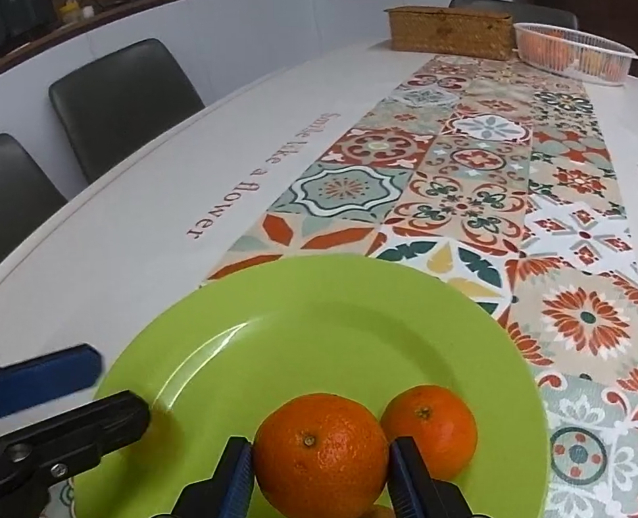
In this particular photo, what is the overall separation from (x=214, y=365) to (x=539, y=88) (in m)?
0.630

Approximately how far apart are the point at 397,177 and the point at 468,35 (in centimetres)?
58.4

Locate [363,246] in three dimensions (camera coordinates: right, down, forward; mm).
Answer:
(31, -9, 285)

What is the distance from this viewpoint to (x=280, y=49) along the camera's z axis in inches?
60.76

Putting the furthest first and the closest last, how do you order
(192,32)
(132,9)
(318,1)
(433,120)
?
(318,1) → (192,32) → (132,9) → (433,120)

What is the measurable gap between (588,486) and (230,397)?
0.179m

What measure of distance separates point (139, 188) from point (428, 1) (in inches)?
63.18

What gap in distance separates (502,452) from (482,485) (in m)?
0.016

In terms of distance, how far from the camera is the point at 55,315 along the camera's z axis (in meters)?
0.287

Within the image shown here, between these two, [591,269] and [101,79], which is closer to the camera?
[591,269]

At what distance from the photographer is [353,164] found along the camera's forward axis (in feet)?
1.267

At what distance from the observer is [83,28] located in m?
0.828

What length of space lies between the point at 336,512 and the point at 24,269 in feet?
1.369

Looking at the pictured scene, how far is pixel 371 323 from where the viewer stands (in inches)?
8.48

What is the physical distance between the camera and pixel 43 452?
8.7 cm

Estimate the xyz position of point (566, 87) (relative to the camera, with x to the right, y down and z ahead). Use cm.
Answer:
(40.4, -30.8, 57.0)

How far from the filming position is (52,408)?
0.698ft

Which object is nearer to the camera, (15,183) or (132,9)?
(15,183)

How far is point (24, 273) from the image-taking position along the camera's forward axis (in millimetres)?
354

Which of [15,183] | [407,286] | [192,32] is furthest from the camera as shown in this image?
[192,32]

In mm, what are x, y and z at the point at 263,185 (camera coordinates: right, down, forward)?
(-50, -69, 380)

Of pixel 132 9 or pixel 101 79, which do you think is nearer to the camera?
pixel 101 79

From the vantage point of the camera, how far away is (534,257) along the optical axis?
254 millimetres
